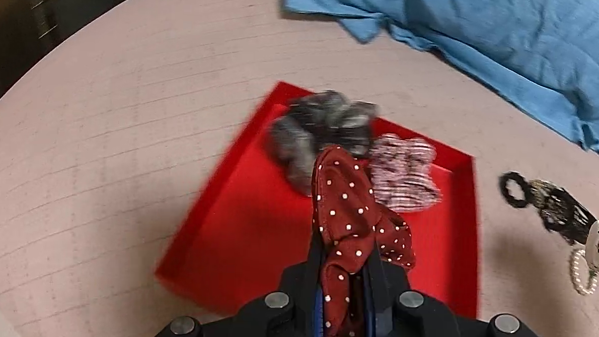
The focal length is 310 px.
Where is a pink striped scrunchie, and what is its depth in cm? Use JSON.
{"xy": [405, 175], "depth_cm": 29.1}
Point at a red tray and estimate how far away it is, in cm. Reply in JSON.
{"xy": [227, 225], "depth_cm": 23.4}
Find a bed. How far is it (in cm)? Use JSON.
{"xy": [96, 124], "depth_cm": 25.8}
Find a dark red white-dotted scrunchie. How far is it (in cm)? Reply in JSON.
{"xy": [353, 220], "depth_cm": 10.8}
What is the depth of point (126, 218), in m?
0.211
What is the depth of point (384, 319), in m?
0.072
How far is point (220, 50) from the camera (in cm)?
39.0
